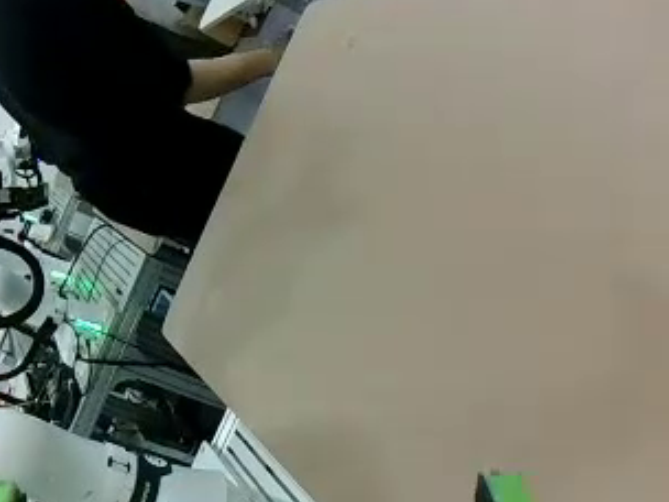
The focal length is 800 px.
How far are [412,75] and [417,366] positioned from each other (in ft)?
1.19

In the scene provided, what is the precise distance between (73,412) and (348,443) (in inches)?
63.78

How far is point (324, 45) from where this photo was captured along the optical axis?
3.764 ft

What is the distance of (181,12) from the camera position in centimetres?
534.8

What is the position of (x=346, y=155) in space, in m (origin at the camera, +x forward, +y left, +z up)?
(0.942, -0.015, 0.113)

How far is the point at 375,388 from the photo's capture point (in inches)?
27.58

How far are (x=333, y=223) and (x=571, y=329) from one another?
0.41 metres

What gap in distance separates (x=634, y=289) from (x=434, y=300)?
214 millimetres

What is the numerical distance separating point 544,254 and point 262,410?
39.8 centimetres

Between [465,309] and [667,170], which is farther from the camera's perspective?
[465,309]

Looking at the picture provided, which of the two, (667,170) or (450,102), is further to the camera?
(450,102)

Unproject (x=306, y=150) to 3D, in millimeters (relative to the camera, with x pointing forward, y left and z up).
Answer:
(1048, 35, 132)

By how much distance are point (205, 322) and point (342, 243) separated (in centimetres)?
32.8

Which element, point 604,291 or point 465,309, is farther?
point 465,309

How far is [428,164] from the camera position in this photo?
0.78 m

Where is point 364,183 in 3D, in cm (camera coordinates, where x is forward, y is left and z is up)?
(87.6, -3.3, 7.3)

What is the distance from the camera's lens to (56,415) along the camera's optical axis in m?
2.23

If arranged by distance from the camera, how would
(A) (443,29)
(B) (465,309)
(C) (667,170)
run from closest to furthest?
(C) (667,170)
(B) (465,309)
(A) (443,29)

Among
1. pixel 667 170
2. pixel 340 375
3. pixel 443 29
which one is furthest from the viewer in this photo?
pixel 443 29

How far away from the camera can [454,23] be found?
0.84 m

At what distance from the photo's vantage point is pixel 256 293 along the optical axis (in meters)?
1.00

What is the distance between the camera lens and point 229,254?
3.722 feet

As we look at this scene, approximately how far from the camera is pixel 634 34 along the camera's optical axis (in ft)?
1.93
